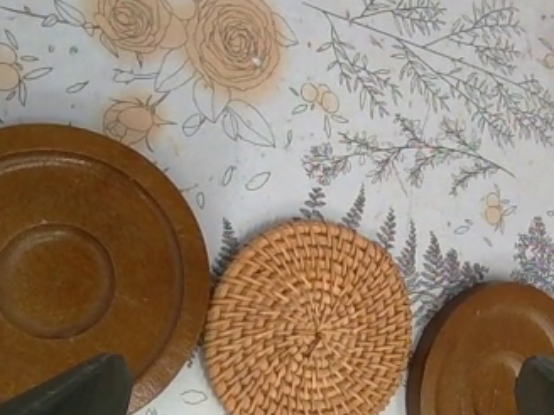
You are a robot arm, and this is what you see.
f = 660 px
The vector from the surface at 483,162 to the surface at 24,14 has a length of 0.213 m.
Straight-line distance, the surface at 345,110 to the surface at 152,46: 0.086 m.
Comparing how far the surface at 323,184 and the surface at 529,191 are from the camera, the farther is the surface at 529,191.
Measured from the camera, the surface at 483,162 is 0.328 m away.
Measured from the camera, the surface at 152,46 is 0.265 m away.
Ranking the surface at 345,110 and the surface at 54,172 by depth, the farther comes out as the surface at 345,110.
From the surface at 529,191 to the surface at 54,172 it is 0.233 m.
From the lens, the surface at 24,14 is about 0.248 m away.
